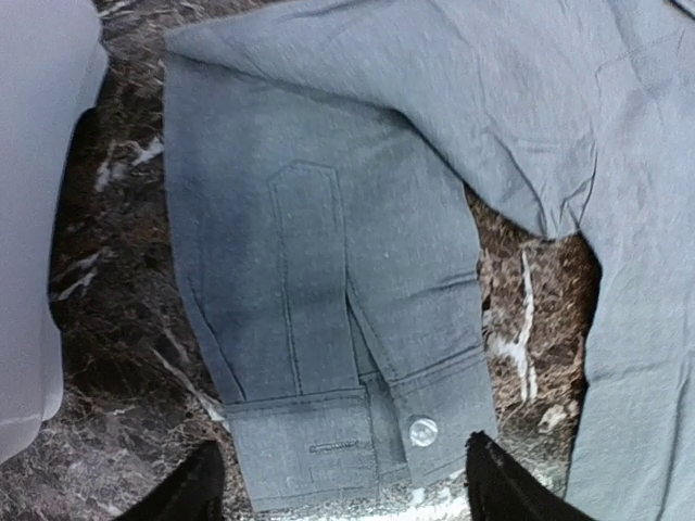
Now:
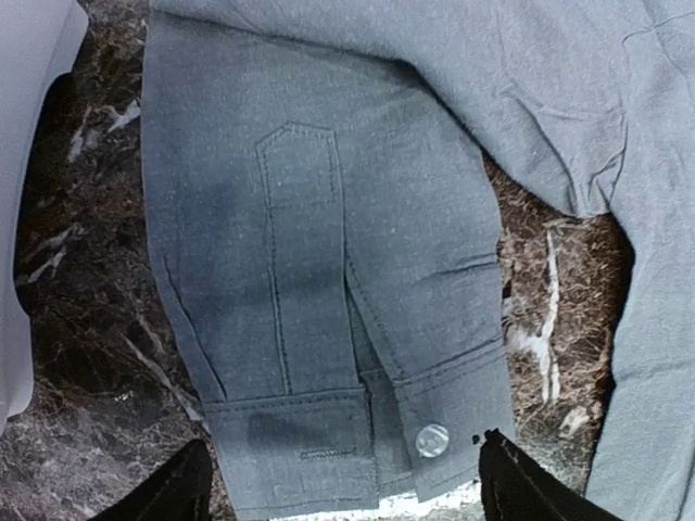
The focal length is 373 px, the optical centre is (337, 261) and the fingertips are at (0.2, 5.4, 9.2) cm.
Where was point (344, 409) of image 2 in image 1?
[347, 407]
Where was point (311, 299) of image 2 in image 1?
[317, 313]
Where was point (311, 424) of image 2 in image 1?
[319, 421]
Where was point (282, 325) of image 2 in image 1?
[294, 335]
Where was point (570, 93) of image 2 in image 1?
[544, 126]
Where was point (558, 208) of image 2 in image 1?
[532, 231]
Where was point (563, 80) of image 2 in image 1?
[537, 115]
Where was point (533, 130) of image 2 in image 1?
[509, 163]
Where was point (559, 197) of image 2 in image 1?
[532, 221]
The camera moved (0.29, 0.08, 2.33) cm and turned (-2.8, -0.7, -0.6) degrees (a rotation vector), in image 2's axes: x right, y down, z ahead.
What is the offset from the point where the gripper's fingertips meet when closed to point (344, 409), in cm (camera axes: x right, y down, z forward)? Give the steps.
Match in image 1: (347, 407)
Lens distortion: small
Without the rotation = (347, 407) rotated by (2.8, 0.7, 0.6) degrees = (350, 387)
Parallax in y = 387 - 409 = -22 px
Pixels from centre = 387 - 261 = 126 px
Depth = (focal length × move down - pixels from centre × move ahead) / parallax = (373 × 0.08 - 126 × 2.33) / (-22) = (29.84 - 293.58) / (-22) = -263.74 / (-22) = 12.0 cm
Right of the camera ≈ 0.2 cm
Down from the camera ≈ 5.0 cm
From the fingertips = (right, down, depth) - fingertips = (0.2, 5.0, 12.0) - (0.2, 5.4, 9.2) = (0.0, -0.4, 2.8) cm
Between the fingers? no
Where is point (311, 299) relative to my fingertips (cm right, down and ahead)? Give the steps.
Match in image 1: (317, 313)
Lens distortion: too large to triangulate
Depth ≈ 13.0 cm
Right of the camera = (x - centre x) × depth / focal length = (311 - 337) × 13.0 / 373 = -0.9 cm
Down from the camera = (y - centre y) × depth / focal length = (299 - 261) × 13.0 / 373 = 1.3 cm
From the fingertips = (right, down, depth) - fingertips = (-0.9, 1.3, 13.0) - (0.2, 5.4, 9.2) = (-1.1, -4.1, 3.8) cm
Between the fingers? no
